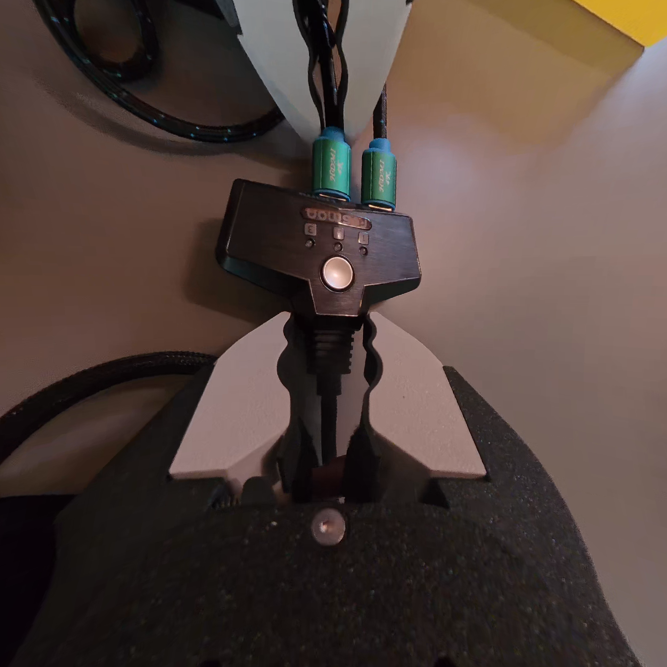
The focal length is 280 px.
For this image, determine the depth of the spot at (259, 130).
about 0.142 m
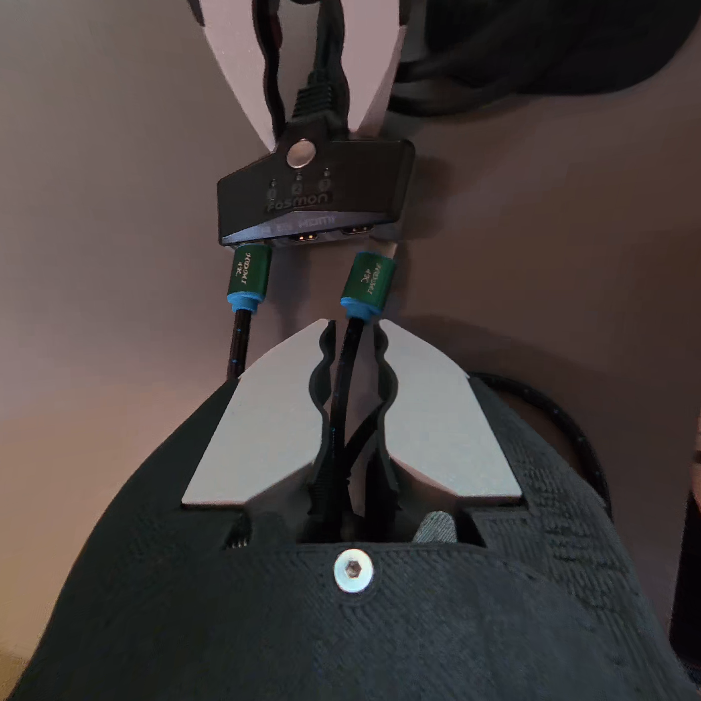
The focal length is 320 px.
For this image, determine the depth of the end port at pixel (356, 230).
about 0.144 m
